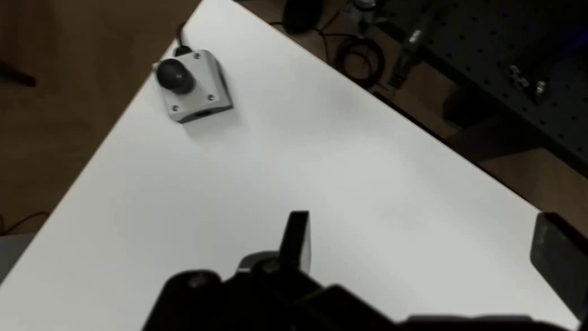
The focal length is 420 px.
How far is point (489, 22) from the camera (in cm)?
55.4
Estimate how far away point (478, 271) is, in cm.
59.8
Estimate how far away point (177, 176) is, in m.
0.60
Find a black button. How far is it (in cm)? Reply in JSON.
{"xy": [190, 85], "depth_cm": 53.5}
